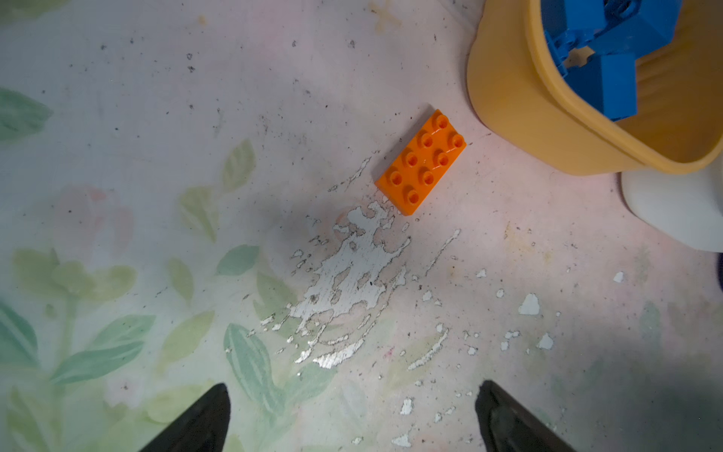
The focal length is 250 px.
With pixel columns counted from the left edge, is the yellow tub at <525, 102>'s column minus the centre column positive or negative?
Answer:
positive
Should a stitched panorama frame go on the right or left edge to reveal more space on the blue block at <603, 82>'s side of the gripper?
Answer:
right
